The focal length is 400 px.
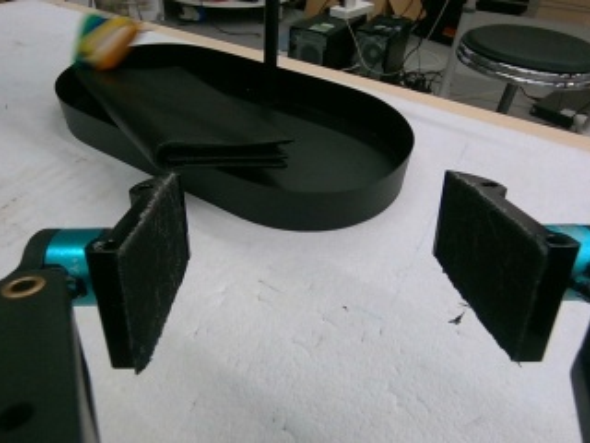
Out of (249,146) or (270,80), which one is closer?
(249,146)

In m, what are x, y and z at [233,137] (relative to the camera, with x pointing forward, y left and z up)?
(0.247, 0.038, 0.052)

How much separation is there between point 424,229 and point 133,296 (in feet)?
0.676

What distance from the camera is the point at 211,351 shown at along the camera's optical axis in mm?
179

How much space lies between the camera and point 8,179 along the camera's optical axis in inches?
10.30

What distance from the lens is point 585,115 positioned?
174.3 cm

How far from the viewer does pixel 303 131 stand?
0.333 m

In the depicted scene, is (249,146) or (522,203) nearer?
(249,146)

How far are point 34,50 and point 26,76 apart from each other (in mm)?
80

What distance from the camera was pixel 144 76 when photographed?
339 millimetres

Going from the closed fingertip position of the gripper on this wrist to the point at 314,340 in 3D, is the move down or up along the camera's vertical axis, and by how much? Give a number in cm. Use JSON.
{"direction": "down", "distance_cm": 4.9}

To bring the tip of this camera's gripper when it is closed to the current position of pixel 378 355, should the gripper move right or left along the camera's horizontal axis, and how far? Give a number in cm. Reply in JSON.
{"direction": "right", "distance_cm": 3.3}

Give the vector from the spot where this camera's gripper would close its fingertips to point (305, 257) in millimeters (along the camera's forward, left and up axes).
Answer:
(114, -1, -14)

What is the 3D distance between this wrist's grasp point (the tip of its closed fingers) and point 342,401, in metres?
0.088

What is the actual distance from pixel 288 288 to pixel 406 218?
0.316ft

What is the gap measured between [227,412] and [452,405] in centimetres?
9.3

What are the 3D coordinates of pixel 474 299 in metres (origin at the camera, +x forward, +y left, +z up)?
(0.097, -0.043, -0.019)

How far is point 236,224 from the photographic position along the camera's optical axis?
24.4 cm

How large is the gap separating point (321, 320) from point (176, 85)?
0.241 metres

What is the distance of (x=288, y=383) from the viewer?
0.171m

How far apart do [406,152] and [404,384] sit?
0.159 meters

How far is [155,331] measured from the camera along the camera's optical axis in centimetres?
8.9

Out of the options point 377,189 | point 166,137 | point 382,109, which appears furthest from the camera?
point 382,109

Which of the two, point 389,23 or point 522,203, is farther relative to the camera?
point 389,23

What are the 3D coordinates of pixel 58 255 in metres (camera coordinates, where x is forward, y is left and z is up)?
(0.080, 0.049, -0.007)

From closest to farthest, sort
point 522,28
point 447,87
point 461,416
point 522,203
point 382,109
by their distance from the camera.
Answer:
point 461,416
point 522,203
point 382,109
point 522,28
point 447,87

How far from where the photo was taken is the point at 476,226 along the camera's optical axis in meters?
0.095
